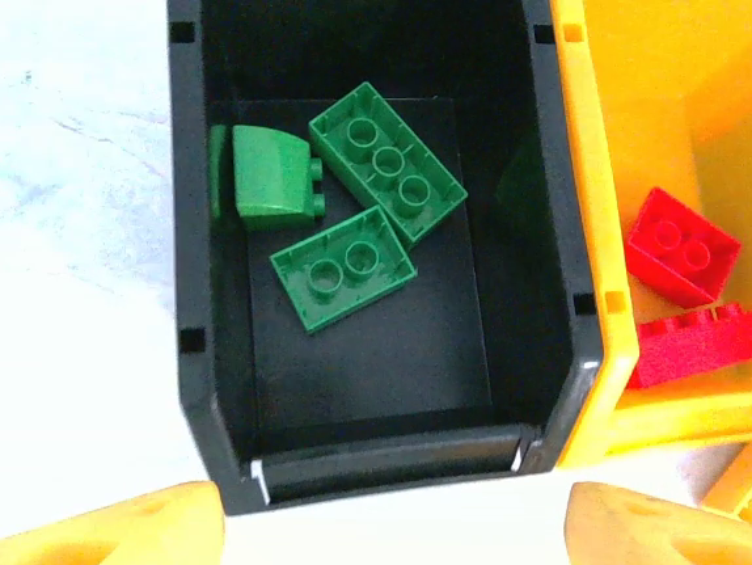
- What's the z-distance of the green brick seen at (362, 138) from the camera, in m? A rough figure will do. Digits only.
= 0.22
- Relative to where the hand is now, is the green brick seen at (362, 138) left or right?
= left
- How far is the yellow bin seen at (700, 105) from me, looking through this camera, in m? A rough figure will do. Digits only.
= 0.25
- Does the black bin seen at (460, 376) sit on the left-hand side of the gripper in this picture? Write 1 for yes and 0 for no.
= 0
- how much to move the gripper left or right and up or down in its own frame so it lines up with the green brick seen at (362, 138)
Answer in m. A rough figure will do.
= 0.01 to the left; 0.04 up
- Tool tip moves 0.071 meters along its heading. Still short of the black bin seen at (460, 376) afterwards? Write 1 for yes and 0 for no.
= 1
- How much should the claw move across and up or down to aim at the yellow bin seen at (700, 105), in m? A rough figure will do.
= 0.15 to the right; 0.06 up
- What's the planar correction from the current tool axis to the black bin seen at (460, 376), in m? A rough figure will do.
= 0.03 to the right; 0.05 down
